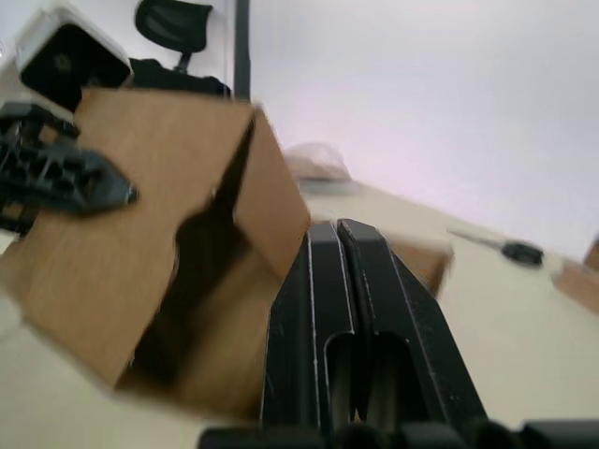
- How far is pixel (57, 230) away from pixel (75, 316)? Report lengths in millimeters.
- 45 mm
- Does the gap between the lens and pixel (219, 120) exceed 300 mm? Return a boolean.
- false
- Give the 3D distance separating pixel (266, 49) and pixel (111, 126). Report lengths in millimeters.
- 797 mm
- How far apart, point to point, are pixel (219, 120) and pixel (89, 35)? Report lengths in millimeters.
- 111 mm
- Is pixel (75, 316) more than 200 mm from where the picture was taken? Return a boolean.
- false
